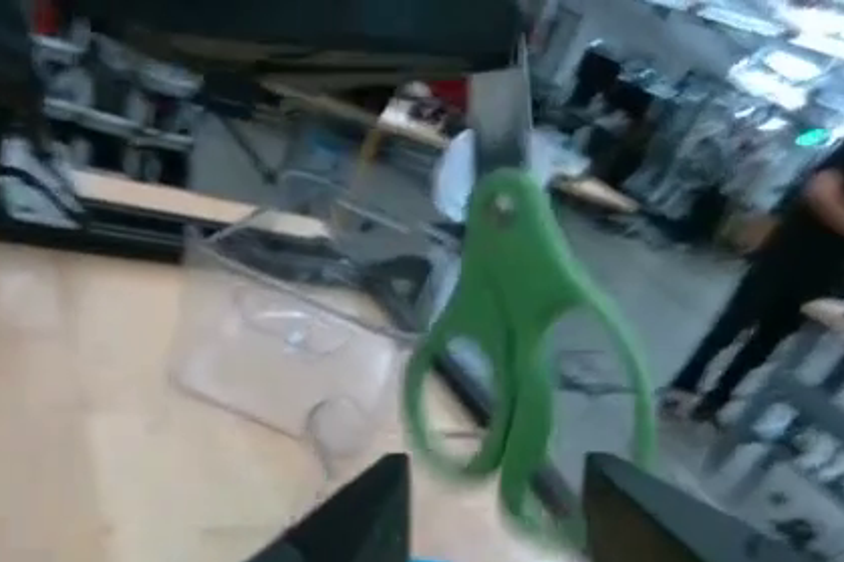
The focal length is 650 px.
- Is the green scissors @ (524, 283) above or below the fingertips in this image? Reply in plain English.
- The green scissors @ (524, 283) appears above the fingertips in the image.
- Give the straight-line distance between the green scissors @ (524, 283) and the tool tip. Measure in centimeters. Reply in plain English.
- Measured from the fingertips, the green scissors @ (524, 283) is 4.1 cm away.
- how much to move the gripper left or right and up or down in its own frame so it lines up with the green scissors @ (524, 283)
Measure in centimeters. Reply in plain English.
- The sideways and vertical offset from the gripper's axis to the green scissors @ (524, 283) is 0.7 cm right and 2.6 cm up.
